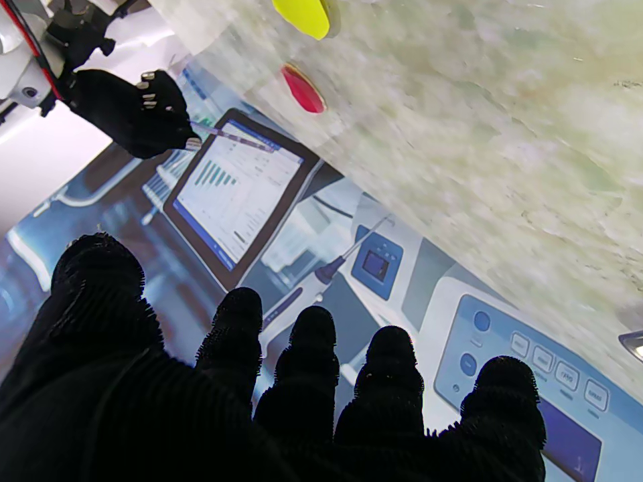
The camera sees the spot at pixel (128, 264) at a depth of 8.6 cm.
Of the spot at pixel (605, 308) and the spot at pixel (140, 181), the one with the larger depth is the spot at pixel (140, 181).
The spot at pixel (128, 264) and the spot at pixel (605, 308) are 42.8 cm apart.
